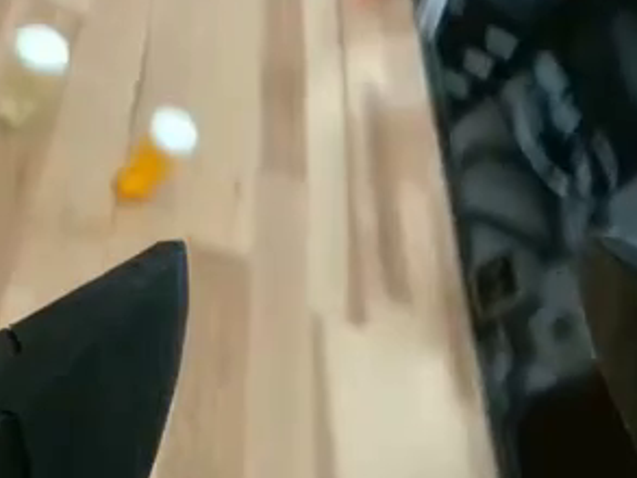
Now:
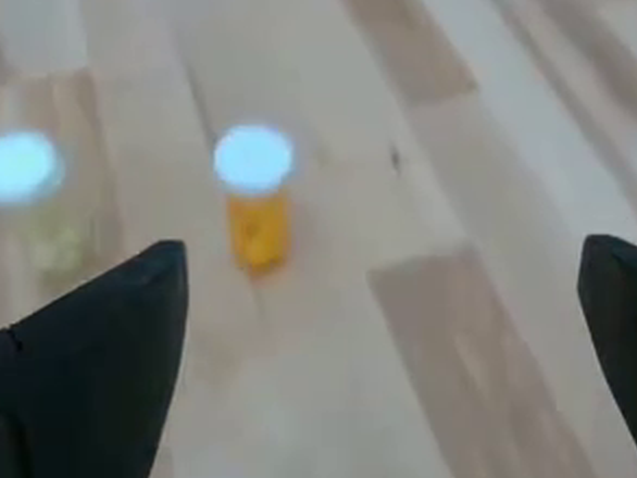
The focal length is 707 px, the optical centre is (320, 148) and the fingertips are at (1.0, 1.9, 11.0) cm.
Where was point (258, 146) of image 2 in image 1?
[181, 126]
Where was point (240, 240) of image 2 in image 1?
[126, 170]
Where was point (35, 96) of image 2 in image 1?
[42, 10]
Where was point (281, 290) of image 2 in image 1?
[130, 218]
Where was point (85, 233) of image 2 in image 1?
[32, 110]
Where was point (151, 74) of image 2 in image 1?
[121, 45]
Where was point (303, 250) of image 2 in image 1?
[157, 203]
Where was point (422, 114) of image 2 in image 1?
[267, 176]
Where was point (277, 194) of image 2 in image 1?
[172, 158]
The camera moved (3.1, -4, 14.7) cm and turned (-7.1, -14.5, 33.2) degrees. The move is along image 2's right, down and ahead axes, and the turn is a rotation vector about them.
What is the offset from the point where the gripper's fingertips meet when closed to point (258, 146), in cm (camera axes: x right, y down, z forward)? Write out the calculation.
Match in image 1: (181, 126)
Lens distortion: small
Corrected for the turn = (181, 126) rotated by (7.1, 14.5, -33.2) degrees = (338, 72)
Disparity in x = 338 - 258 = 80 px
Pixels from centre = 338 - 320 = 18 px
Depth = (focal length * move right - pixels from centre * move ahead) / disparity = (707 * 3.1 - 18 * 14.7) / 80 = (2191.7 - 264.6) / 80 = 1927.1 / 80 = 24.1 cm
Right of the camera = (x - centre x) * depth / focal length = (258 - 320) * 24.1 / 707 = -2.1 cm
Down from the camera = (y - centre y) * depth / focal length = (146 - 148) * 24.1 / 707 = -0.1 cm
From the fingertips = (right, down, depth) - fingertips = (-2.1, -0.1, 24.1) - (1.0, 1.9, 11.0) = (-3.1, -2.0, 13.1) cm
If I closed now, would that point be between the fingertips? no
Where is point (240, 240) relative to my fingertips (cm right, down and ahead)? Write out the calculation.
Match in image 1: (126, 170)
Lens distortion: small
Corrected for the turn = (126, 170) rotated by (7.1, 14.5, -33.2) degrees = (318, 137)
Disparity in y = 137 - 240 = -103 px
Pixels from centre = 137 - 148 = -11 px
Depth = (focal length * move down - pixels from centre * move ahead) / disparity = (707 * (-4) - (-11) * 14.7) / (-103) = (-2828 - (-161.7)) / (-103) = -2666.3 / (-103) = 25.9 cm
Right of the camera = (x - centre x) * depth / focal length = (240 - 320) * 25.9 / 707 = -2.9 cm
Down from the camera = (y - centre y) * depth / focal length = (240 - 148) * 25.9 / 707 = 3.4 cm
From the fingertips = (right, down, depth) - fingertips = (-2.9, 3.4, 25.9) - (1.0, 1.9, 11.0) = (-3.9, 1.5, 14.9) cm
If I closed now, would that point be between the fingertips? no
